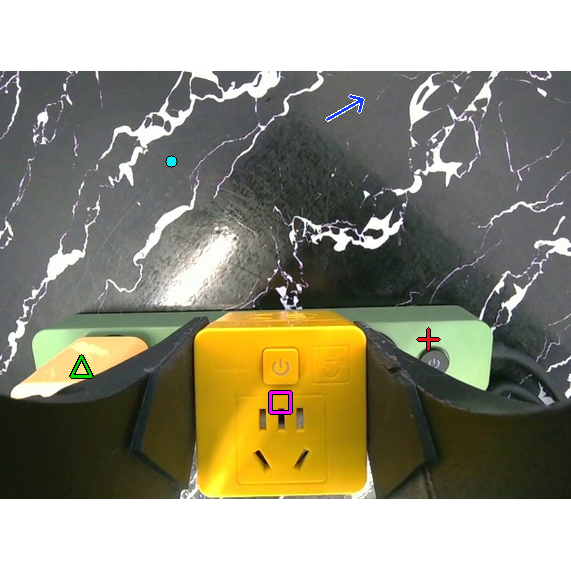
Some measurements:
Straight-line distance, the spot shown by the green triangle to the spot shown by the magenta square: 10.0 cm.
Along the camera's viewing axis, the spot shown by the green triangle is 15.6 cm out.
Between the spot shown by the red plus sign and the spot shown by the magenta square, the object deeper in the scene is the spot shown by the red plus sign.
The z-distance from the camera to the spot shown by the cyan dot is 20.2 cm.
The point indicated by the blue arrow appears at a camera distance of 19.3 cm.
